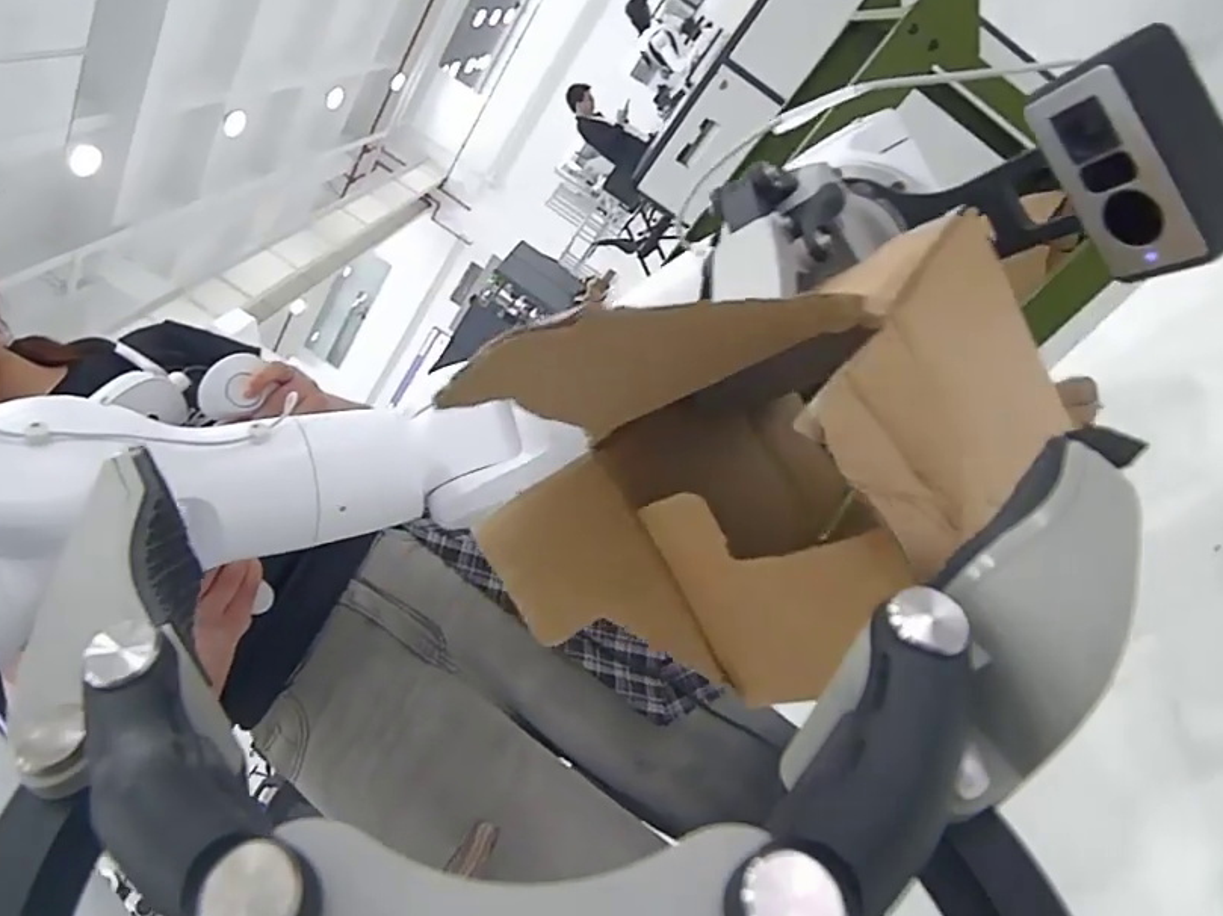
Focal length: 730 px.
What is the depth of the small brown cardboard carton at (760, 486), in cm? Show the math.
Actual size ~ 14.2 cm
Opposite edges: (492, 561), (1060, 403)
Apparent size = sqrt((1060 - 492)**2 + (561 - 403)**2) = 590 px
Distance = focal length * actual size / apparent size = 730 * 14.2 / 590 = 17.6 cm
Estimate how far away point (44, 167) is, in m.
3.97
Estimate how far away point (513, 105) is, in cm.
567.5
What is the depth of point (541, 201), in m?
5.71
